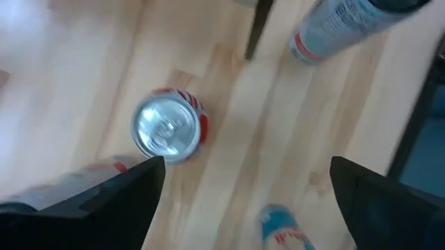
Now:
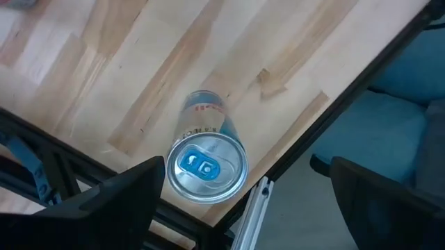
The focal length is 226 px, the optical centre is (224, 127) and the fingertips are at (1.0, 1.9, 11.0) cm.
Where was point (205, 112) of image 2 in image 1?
[286, 243]
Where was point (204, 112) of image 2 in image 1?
[285, 242]
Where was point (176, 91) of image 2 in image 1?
[248, 211]
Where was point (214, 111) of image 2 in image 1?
[293, 239]
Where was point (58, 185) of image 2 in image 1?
out of view
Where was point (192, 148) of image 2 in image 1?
out of view
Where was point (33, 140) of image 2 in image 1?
out of view
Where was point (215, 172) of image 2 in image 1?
out of view
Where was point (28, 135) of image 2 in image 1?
out of view
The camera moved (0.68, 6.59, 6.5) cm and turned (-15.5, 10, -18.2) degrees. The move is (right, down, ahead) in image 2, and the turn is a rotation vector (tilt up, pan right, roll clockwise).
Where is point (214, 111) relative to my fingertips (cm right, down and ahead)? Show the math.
Same point in image 1: (293, 239)
Lens distortion: small
With the camera's turn undone = (293, 239) rotated by (15.5, -10, 18.2) degrees = (223, 177)
Parallax in y = 177 - 111 = 66 px
Pixels from centre = 177 - 127 = 50 px
Depth = (focal length * move down - pixels from centre * move ahead) / parallax = (226 * 6.59 - 50 * 6.5) / 66 = (1489.34 - 325) / 66 = 1164.34 / 66 = 17.6 cm
Right of the camera = (x - centre x) * depth / focal length = (214 - 224) * 17.6 / 226 = -0.8 cm
Down from the camera = (y - centre y) * depth / focal length = (111 - 127) * 17.6 / 226 = -1.2 cm
Offset = (right, down, depth) - fingertips = (-0.8, -1.2, 17.6) - (1.0, 1.9, 11.0) = (-1.8, -3.1, 6.6) cm
If I closed now, would that point be between the fingertips? no
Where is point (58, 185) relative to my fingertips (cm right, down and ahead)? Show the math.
Same point in image 1: out of view, so can't triangulate
Depth ≈ 21.0 cm
Right of the camera ≈ -15.6 cm
Down from the camera ≈ 5.5 cm
Offset = (right, down, depth) - fingertips = (-15.6, 5.5, 21.0) - (1.0, 1.9, 11.0) = (-16.6, 3.6, 10.0) cm
If I closed now, would that point be between the fingertips? no
